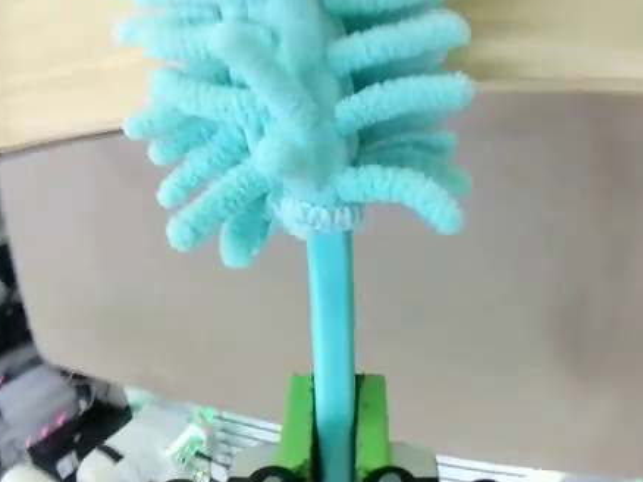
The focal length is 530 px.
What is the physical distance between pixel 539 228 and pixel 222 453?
0.773m

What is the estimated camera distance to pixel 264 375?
27.09 inches

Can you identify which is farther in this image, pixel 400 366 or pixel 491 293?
pixel 400 366

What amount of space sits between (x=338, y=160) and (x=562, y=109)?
41.2 cm

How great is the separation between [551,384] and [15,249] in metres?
0.911

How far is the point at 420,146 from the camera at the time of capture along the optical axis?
106mm

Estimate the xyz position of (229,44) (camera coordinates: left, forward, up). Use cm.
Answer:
(1.7, 9.3, 3.6)

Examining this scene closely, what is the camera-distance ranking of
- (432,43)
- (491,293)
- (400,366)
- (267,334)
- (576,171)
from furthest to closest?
(267,334)
(400,366)
(491,293)
(576,171)
(432,43)

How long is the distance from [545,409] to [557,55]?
48.5 centimetres

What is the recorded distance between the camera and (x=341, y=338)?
0.386 feet

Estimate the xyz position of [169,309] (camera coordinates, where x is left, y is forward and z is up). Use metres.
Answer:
(0.218, 0.733, -0.096)

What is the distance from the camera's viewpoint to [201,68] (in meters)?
0.110

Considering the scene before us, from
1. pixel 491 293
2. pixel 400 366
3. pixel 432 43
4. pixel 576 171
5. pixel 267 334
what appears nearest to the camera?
pixel 432 43

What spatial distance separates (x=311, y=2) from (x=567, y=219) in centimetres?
43.8

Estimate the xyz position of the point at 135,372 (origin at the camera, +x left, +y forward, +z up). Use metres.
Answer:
(0.305, 0.815, -0.212)

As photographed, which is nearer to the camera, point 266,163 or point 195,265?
point 266,163

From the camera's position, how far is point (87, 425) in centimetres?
223.1

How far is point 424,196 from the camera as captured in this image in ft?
0.328

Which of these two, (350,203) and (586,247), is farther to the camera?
(586,247)

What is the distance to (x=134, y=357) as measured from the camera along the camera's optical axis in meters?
0.804

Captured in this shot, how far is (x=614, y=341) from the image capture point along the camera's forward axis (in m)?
0.470

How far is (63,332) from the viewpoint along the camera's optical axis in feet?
2.885

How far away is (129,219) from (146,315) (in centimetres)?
14.8
